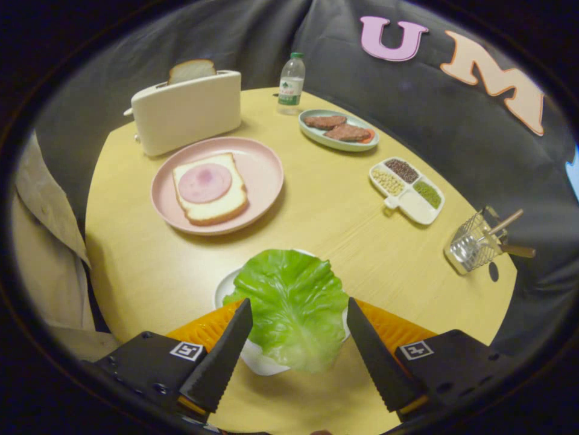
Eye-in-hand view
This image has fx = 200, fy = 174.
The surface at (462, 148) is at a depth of 0.38 m.
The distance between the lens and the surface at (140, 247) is 0.22 m.
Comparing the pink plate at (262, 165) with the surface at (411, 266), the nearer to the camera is the surface at (411, 266).
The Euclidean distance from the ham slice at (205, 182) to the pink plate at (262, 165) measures 0.10 m.
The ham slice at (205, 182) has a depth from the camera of 0.27 m.
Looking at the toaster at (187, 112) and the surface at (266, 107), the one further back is the surface at (266, 107).
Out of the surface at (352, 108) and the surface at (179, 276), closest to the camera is the surface at (179, 276).
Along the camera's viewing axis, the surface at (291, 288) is 0.17 m out.
